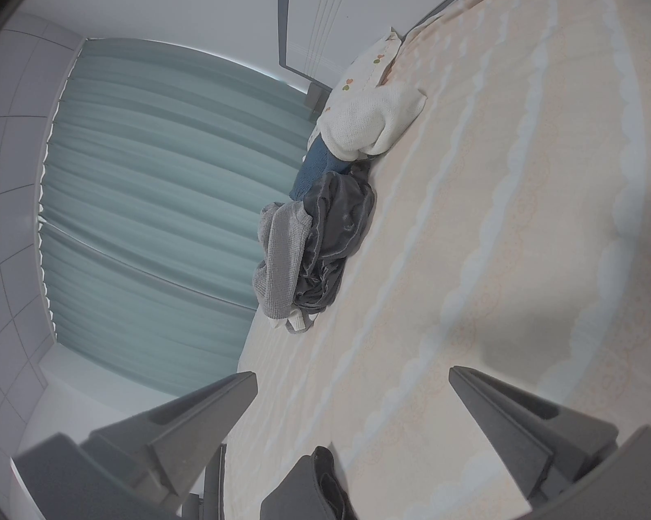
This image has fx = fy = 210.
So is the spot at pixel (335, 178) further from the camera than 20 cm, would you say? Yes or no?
yes
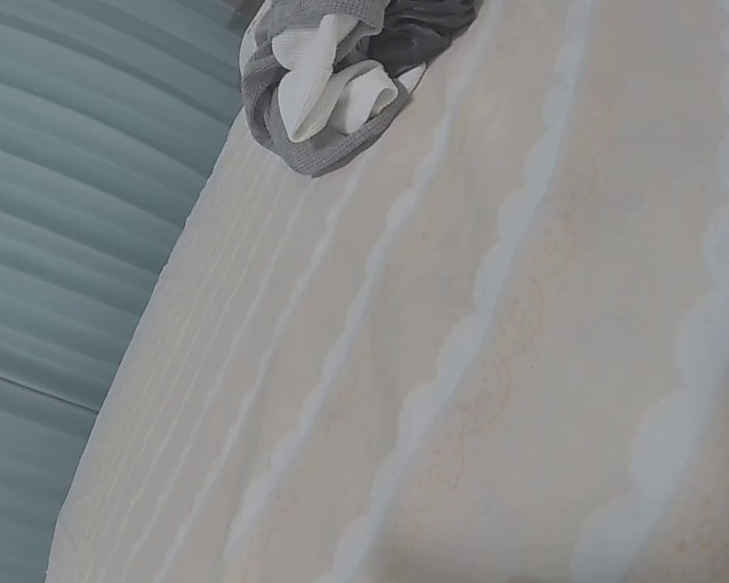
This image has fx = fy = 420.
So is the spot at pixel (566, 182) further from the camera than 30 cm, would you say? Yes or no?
no
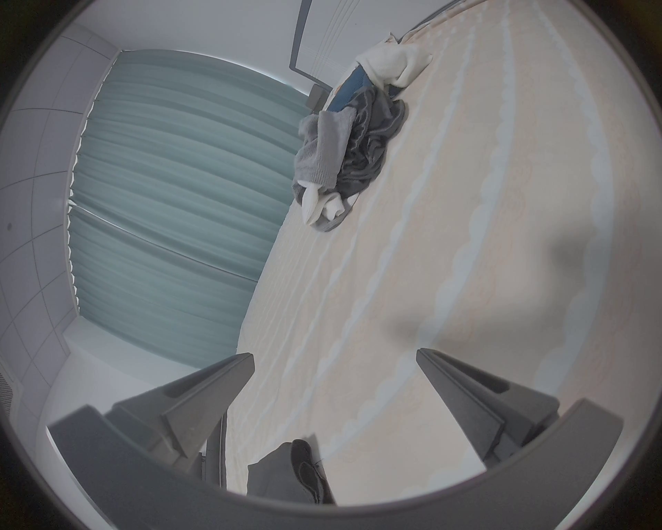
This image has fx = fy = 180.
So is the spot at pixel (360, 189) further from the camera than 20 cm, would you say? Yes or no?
yes
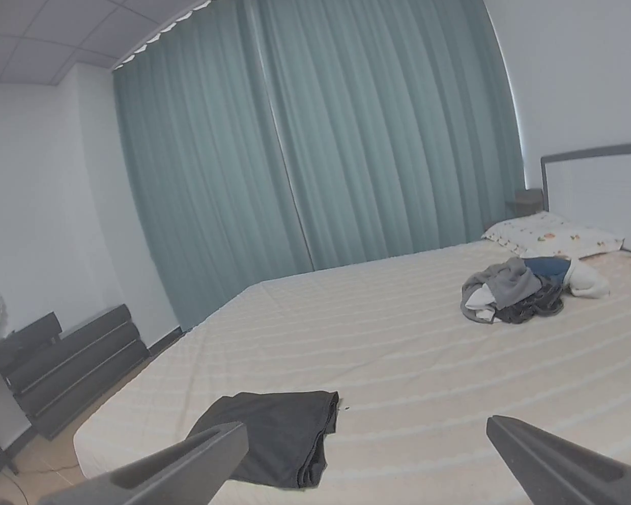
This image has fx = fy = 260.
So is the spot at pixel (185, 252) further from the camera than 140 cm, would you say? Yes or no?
yes
